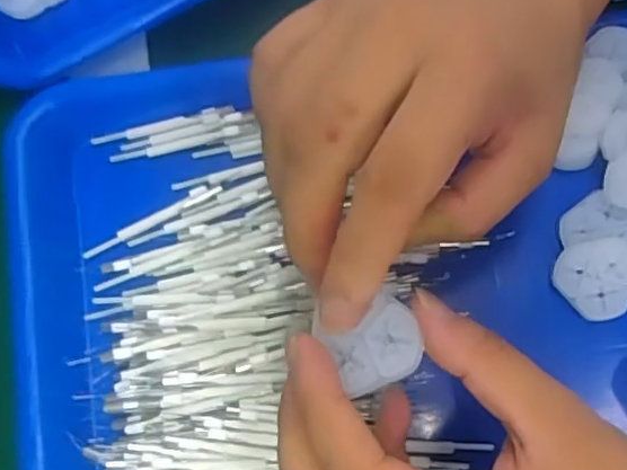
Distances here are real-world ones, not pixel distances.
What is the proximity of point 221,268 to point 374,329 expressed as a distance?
0.389ft

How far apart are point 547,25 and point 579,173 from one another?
0.107 meters

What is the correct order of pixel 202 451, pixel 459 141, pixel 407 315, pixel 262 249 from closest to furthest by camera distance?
pixel 459 141 < pixel 407 315 < pixel 202 451 < pixel 262 249

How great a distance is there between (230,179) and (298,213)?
0.123 meters

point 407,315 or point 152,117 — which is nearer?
point 407,315

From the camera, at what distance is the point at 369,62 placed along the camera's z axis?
204 millimetres

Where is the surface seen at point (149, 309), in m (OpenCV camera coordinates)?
(-0.073, 0.034, 0.311)

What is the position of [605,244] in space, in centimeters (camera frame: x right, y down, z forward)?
(13.1, 0.4, 28.8)

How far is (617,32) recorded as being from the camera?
30.0cm

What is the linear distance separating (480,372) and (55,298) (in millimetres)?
210

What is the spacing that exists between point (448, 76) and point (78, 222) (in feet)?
0.688

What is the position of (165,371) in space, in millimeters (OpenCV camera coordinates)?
(-64, 60, 299)

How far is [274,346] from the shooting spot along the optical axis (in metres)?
0.297

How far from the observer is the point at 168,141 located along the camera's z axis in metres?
0.333

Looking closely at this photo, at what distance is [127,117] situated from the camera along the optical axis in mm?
331

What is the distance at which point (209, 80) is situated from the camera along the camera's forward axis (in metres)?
0.325

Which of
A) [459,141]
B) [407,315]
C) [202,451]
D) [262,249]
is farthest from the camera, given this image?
[262,249]

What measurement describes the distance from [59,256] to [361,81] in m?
0.193

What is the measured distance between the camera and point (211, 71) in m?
0.323

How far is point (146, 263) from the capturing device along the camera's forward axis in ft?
1.049

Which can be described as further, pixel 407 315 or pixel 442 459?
pixel 442 459

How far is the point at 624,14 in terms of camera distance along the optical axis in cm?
30.3

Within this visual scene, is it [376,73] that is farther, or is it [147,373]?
[147,373]
